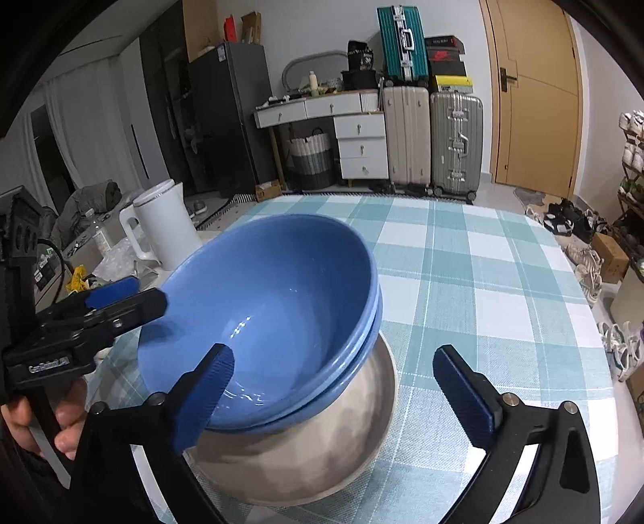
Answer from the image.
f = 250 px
Which sits closer to the camera, the spot at x=448, y=144 or the spot at x=261, y=94, in this frame? Answer in a sentence. -> It's the spot at x=448, y=144.
Which is the closer of the two, the spot at x=281, y=153 or the spot at x=347, y=455? Answer in a sentence. -> The spot at x=347, y=455 is in front.
What is the true 3D distance from the spot at x=347, y=455 to the spot at x=281, y=153? Tell me briefly. -> Around 8 feet, point to point.
Tell which is farther away: the spot at x=212, y=226 or the spot at x=176, y=348. Answer in a sentence. -> My answer is the spot at x=212, y=226.
